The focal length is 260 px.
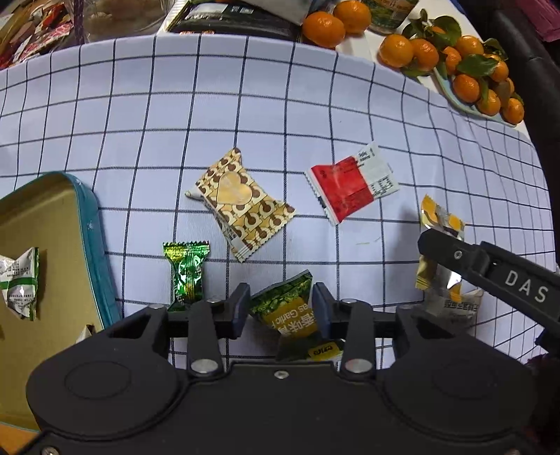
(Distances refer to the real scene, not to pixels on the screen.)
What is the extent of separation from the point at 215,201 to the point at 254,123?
0.268 feet

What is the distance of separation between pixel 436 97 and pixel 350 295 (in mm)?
249

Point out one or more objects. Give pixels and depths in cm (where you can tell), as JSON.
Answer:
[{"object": "brown heart-print packet", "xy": [240, 202], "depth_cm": 17.4}, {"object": "green candy", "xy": [187, 271], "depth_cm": 16.4}, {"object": "teal-rimmed gold tin", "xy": [45, 245]}, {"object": "white printed packet", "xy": [455, 307]}]

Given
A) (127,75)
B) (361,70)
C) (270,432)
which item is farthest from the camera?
(361,70)

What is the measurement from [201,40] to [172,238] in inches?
6.64

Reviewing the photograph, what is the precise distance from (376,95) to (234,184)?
17.0cm

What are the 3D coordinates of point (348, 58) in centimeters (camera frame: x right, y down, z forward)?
(6.2, -15.9, 20.1)

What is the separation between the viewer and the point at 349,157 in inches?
7.95

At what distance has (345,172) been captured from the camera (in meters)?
0.197

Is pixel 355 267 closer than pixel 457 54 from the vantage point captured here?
Yes

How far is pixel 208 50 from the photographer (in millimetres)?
179

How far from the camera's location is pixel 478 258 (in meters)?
0.091

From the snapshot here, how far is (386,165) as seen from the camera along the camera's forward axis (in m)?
0.215

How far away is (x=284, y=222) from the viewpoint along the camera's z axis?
184 millimetres

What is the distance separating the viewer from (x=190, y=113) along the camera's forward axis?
198mm

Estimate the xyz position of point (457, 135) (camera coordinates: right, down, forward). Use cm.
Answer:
(20.7, -11.0, 24.4)

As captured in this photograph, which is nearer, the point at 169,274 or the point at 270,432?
the point at 270,432

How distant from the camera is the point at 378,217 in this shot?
0.209 m
